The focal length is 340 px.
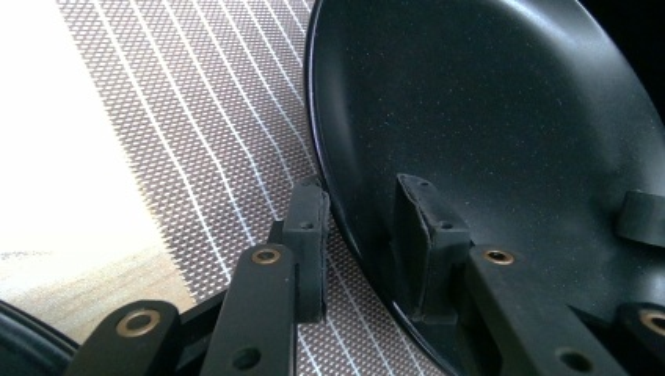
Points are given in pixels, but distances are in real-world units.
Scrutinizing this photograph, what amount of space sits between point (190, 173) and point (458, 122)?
0.12 meters

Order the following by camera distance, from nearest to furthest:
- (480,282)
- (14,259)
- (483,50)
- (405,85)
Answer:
(480,282) → (14,259) → (405,85) → (483,50)

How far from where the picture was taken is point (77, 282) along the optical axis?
9.1 cm

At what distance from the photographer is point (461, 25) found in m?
0.18

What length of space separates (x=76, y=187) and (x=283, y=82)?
0.300 feet

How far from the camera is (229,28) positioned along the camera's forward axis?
0.15m

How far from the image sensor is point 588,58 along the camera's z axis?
0.20 m

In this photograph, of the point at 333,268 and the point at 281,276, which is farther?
the point at 333,268

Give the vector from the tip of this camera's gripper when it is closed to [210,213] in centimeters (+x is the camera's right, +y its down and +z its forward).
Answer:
(-5.1, 0.1, 0.3)

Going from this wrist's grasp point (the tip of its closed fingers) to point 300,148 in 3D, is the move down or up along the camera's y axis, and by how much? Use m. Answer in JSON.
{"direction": "up", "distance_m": 0.025}

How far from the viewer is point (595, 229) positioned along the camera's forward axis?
171mm

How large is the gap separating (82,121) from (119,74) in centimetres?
2.3

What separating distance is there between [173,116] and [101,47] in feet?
0.11

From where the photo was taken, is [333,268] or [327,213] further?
[333,268]

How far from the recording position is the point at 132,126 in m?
0.11

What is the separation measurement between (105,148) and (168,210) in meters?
0.03

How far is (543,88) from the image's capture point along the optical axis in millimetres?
191

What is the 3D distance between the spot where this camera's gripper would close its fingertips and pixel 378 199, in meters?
0.008

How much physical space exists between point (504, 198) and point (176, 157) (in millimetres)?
144

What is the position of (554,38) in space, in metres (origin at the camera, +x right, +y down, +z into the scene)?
(0.130, -0.088, 0.198)

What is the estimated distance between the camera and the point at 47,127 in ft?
0.33

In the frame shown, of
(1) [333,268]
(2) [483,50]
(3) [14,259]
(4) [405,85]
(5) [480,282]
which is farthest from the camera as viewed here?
(2) [483,50]

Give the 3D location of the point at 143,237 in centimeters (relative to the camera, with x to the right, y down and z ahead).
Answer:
(-5.8, 1.5, 10.3)

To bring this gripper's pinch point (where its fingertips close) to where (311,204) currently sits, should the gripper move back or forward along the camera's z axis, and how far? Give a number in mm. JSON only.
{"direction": "back", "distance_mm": 26}

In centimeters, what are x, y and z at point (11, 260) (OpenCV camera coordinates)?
(-8.2, 1.9, 8.6)

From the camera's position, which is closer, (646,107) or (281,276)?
(281,276)

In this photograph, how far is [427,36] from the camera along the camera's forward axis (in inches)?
6.61
